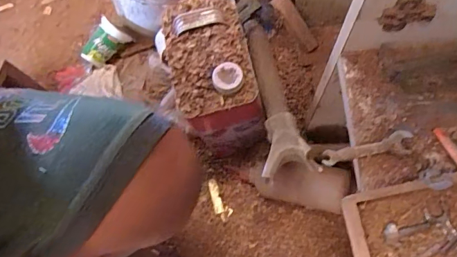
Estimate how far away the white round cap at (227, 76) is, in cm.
50.4
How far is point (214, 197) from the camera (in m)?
0.705
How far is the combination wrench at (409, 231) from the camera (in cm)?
33.5
